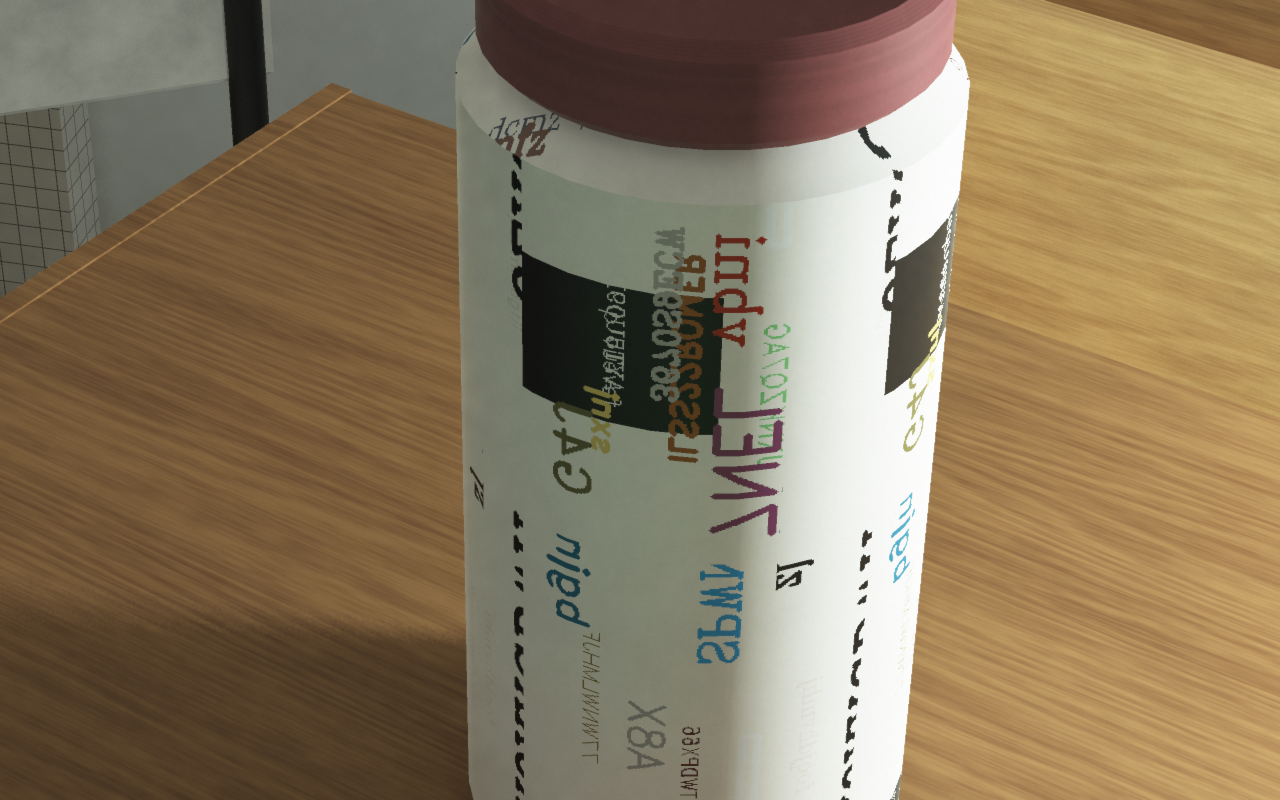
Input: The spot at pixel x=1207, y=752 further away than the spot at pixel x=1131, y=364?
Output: no
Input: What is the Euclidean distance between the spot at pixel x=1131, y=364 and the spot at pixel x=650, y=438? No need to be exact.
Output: 0.43 m
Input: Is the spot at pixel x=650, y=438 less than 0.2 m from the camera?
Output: no
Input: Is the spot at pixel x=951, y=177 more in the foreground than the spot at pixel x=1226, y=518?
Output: yes
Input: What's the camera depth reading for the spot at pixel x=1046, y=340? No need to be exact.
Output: 0.55 m
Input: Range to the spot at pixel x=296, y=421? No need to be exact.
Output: 0.53 m
